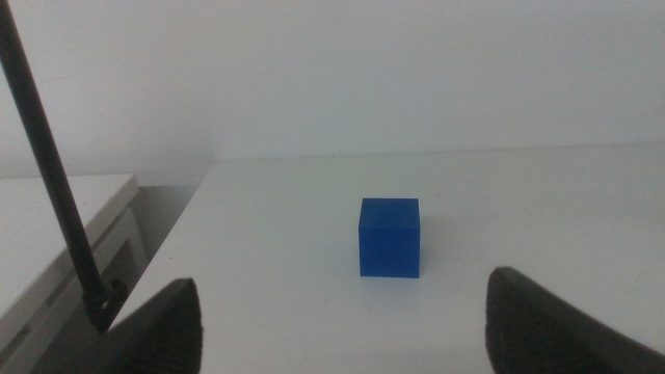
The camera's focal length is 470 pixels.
1. Measuring x from the photo's centre, increasing to the right, is the thin black rod near (12, 55)'s horizontal error negative or positive?
negative
2. If your gaze crosses the photo side to side and lands on the blue cube near (389, 226) later than the thin black rod near (12, 55), which edge is it heading toward, left or right?
right
3. Reading the photo row by row from the bottom, which of the thin black rod near (12, 55) or the blue cube near (389, 226) would you reach first?
the blue cube
